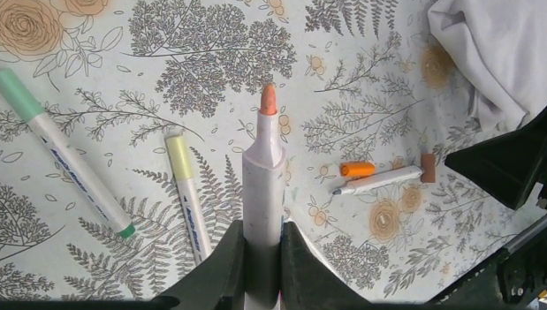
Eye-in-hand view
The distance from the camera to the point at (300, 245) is 11.0 centimeters.
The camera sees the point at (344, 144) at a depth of 34.7 centimeters.
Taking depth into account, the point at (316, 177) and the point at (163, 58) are 15.7 centimeters apart.
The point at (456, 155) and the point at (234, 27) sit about 23.0 centimeters from each other.
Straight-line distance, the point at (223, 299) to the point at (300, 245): 4.3 centimeters.
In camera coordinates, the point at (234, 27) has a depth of 29.7 centimeters.
